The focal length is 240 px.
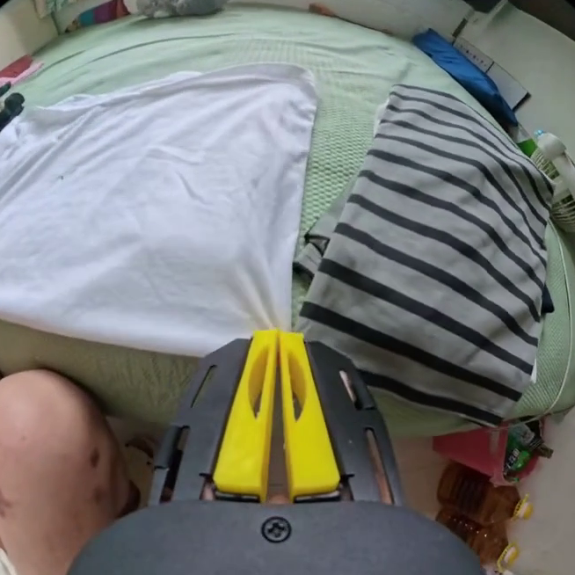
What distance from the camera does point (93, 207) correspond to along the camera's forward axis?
18.1 centimetres

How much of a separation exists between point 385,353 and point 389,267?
0.210 feet

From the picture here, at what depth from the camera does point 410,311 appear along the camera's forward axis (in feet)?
0.554

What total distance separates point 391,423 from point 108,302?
263 mm

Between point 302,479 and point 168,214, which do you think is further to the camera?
point 168,214

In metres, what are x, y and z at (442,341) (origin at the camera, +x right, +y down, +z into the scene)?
(0.122, 0.037, 0.167)

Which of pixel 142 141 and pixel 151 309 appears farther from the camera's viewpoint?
pixel 142 141

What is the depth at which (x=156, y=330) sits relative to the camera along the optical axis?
15.3cm

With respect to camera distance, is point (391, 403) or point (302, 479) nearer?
point (302, 479)

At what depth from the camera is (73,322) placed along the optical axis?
14.9 centimetres

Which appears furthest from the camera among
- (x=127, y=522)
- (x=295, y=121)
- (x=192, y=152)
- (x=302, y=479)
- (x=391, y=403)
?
(x=295, y=121)

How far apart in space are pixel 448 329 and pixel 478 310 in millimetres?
38

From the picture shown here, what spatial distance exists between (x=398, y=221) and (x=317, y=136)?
133mm

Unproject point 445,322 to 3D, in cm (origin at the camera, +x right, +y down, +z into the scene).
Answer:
(12.3, 2.2, 16.8)

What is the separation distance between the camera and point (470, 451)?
450 mm

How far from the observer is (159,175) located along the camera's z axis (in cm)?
19.8

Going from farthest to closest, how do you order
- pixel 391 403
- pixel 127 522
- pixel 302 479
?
pixel 391 403
pixel 302 479
pixel 127 522

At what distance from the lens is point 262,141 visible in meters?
0.225

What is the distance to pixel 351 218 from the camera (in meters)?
0.187

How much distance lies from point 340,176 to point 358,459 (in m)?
0.238

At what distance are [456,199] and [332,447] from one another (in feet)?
0.756

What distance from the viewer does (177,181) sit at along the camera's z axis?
0.197 meters

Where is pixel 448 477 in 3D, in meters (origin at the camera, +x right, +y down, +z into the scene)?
(0.552, 0.593, 0.537)
